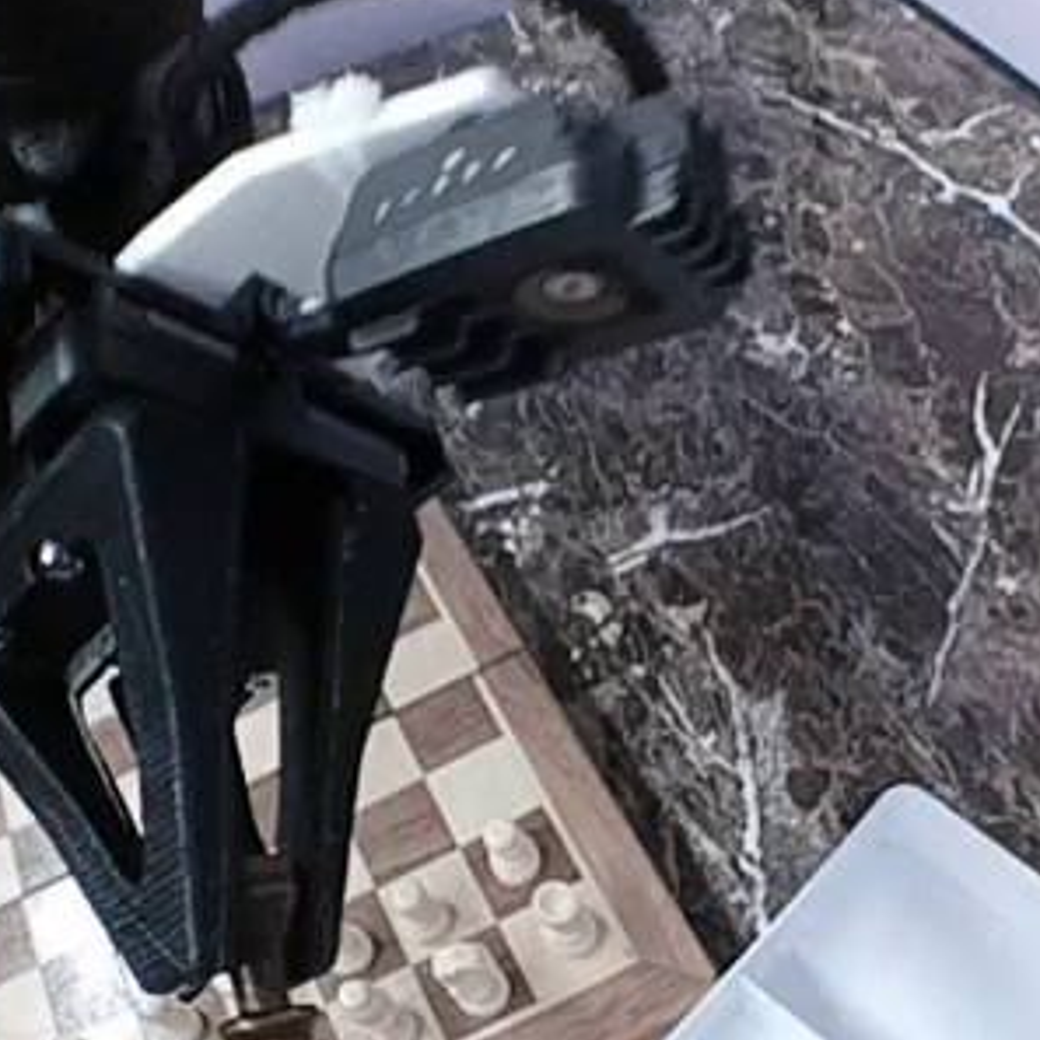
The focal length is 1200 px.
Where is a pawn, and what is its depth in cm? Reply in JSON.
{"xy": [470, 975], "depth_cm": 36.0}
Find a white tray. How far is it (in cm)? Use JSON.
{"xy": [936, 1027], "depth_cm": 35.0}
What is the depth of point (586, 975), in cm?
35.8
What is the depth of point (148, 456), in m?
0.155
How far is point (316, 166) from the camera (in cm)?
15.9
